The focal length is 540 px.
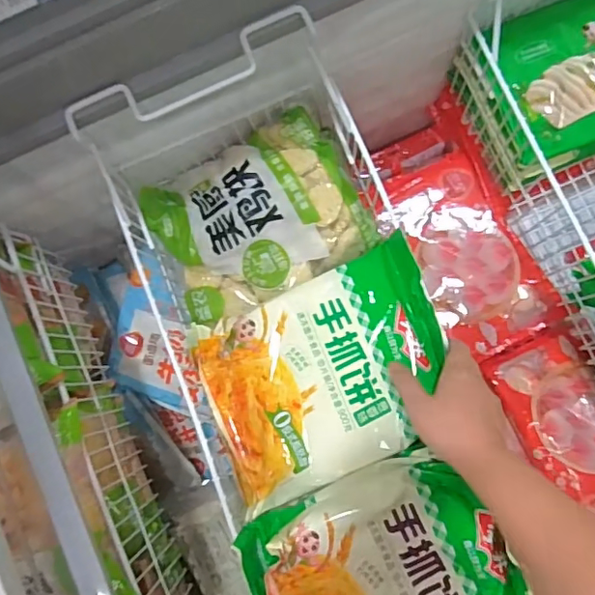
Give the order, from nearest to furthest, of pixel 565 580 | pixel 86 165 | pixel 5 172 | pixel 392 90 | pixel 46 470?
1. pixel 565 580
2. pixel 46 470
3. pixel 5 172
4. pixel 86 165
5. pixel 392 90

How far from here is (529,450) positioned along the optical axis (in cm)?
72.1

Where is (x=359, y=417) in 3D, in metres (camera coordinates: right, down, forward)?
(0.066, 0.128, 0.574)

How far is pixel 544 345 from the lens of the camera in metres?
0.74

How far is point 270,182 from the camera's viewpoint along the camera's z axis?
2.011ft

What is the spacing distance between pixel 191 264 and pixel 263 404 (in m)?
0.19

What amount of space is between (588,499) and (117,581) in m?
0.57

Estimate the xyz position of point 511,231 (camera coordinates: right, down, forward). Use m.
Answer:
(0.293, -0.091, 0.741)

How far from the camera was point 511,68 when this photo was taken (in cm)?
62.4

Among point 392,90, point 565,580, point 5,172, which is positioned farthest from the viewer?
point 392,90

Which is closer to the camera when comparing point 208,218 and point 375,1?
point 375,1

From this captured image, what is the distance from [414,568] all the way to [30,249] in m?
0.55

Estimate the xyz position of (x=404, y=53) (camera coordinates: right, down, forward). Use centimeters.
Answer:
(12.9, -29.4, 65.1)

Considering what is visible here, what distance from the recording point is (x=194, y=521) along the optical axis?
0.73m

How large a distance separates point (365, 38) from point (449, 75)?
17.7cm

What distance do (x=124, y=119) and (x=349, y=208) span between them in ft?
0.85

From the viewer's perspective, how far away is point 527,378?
733 millimetres

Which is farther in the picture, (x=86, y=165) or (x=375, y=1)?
(x=86, y=165)

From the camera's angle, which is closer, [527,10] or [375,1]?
[375,1]

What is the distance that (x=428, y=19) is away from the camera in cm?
60.7

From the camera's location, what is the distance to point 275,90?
586 mm

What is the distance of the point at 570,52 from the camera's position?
62.5 cm

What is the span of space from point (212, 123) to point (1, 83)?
211 millimetres
